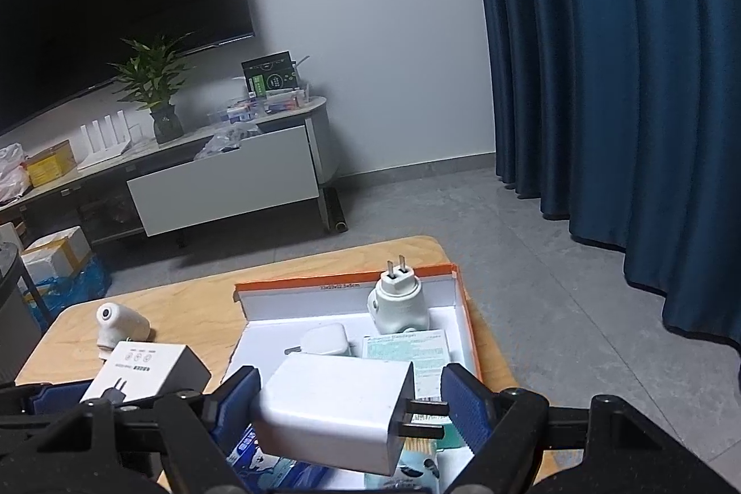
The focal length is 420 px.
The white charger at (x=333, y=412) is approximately 46mm in width.
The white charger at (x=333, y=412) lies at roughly 112mm from the camera.
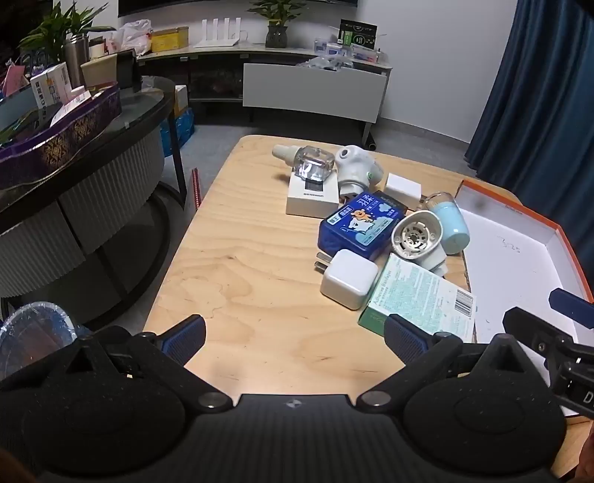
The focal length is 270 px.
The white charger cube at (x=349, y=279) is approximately 41mm in width.
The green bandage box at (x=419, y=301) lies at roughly 212mm from the camera.
